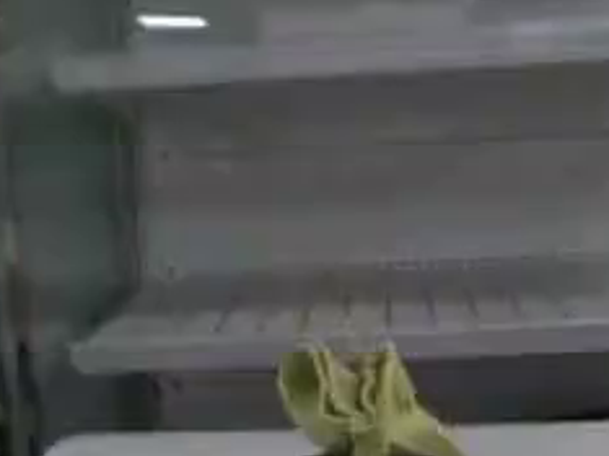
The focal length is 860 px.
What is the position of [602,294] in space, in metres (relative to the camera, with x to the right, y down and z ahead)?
(0.425, 0.095, 1.208)

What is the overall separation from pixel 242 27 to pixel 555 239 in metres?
0.63

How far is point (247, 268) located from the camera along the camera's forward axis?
1.46 meters

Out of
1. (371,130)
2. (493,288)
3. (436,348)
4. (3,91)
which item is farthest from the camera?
(371,130)

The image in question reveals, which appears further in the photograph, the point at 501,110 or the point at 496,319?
the point at 501,110

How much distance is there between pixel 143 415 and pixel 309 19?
0.73 m

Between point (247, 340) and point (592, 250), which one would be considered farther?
point (592, 250)

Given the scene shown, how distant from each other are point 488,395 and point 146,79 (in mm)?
772

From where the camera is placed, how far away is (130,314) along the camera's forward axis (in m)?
1.27

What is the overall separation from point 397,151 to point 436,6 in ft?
0.81

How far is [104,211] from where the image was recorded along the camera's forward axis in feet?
4.42

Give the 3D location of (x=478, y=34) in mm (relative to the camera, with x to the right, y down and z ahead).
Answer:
(210, -232, 1040)

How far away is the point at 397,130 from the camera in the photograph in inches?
55.67

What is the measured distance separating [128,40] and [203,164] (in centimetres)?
24.3

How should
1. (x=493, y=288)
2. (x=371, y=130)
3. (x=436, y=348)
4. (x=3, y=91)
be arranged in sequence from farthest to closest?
1. (x=371, y=130)
2. (x=493, y=288)
3. (x=436, y=348)
4. (x=3, y=91)

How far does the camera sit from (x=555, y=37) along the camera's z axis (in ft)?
3.37

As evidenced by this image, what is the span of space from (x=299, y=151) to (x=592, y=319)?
0.56m

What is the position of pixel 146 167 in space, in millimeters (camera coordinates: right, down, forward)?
(-265, -101, 1447)

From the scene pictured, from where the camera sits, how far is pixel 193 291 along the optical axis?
1.38m

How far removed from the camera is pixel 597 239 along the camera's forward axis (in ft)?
4.66

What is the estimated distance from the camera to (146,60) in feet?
3.53

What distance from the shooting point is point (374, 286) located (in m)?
1.34

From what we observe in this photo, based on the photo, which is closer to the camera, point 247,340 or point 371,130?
point 247,340
